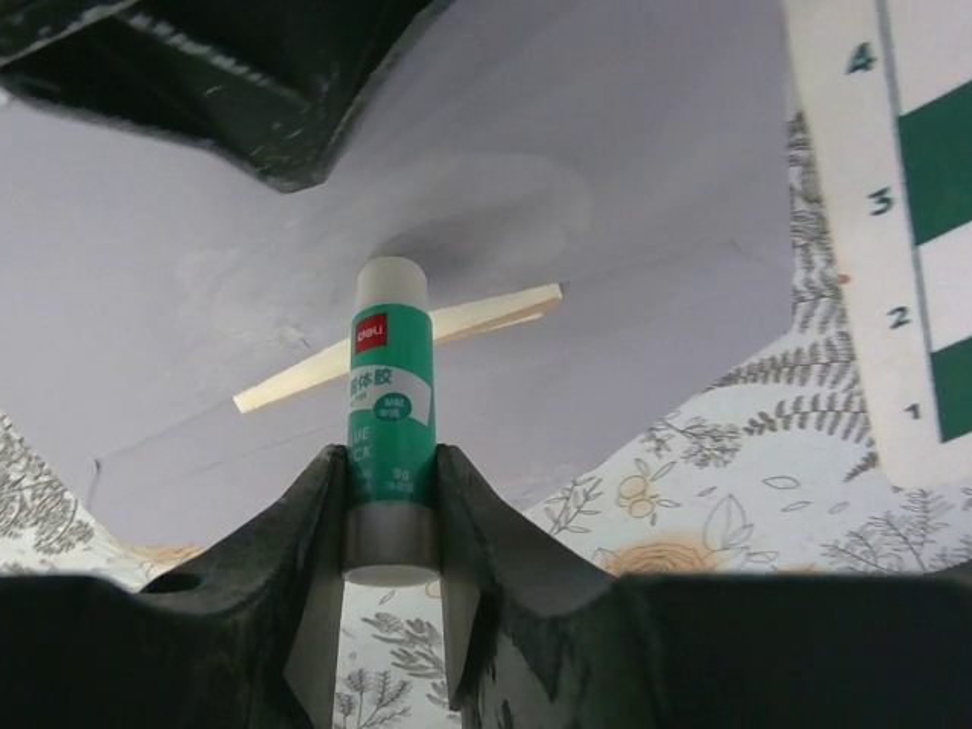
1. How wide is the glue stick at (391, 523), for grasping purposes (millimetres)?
18 millimetres
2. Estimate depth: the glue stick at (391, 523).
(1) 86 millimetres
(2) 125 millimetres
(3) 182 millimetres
(2)
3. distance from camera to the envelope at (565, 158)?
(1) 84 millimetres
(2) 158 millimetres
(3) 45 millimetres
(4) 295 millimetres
(2)
